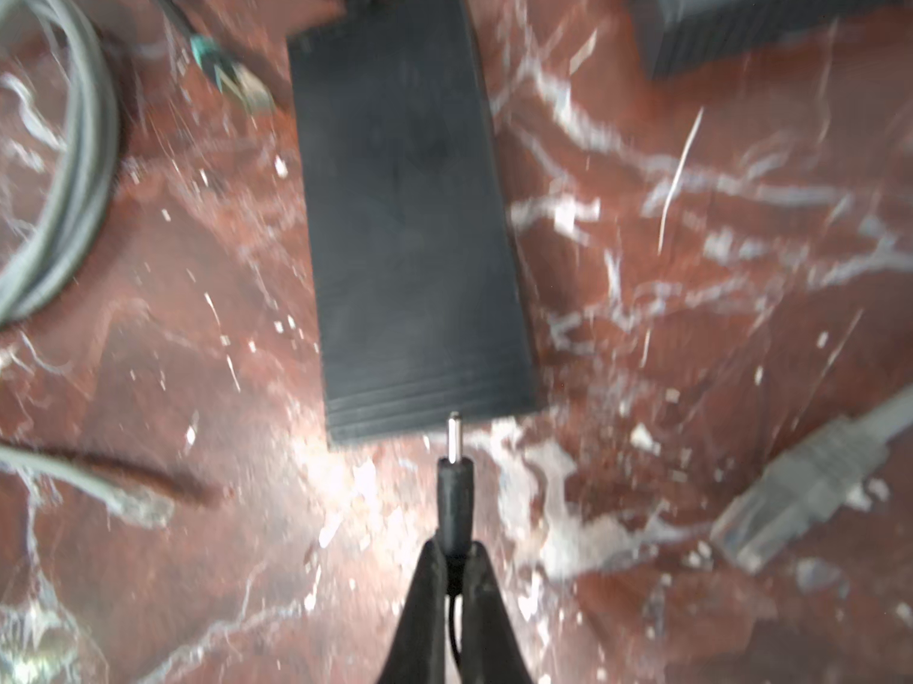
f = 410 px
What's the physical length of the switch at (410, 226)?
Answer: 13.5 cm
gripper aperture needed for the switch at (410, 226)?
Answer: 6.5 cm
